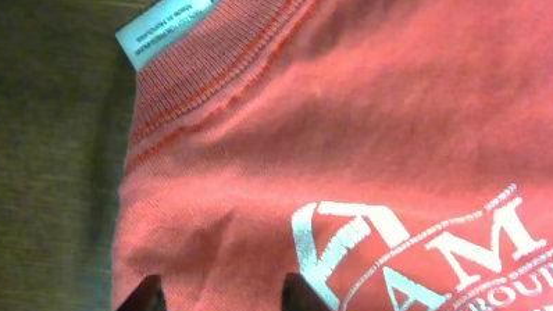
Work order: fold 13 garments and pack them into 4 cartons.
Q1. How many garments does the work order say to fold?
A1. The work order says to fold 13 garments.

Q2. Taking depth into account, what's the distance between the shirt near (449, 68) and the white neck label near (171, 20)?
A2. 79 mm.

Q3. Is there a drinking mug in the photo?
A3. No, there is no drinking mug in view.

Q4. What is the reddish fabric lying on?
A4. A dark surface

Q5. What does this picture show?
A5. A reddish piece of fabric with a stitched ribbed band, a small tag and a white printed design lies on a dark surface, with dark gripper tips at the bottom edge.

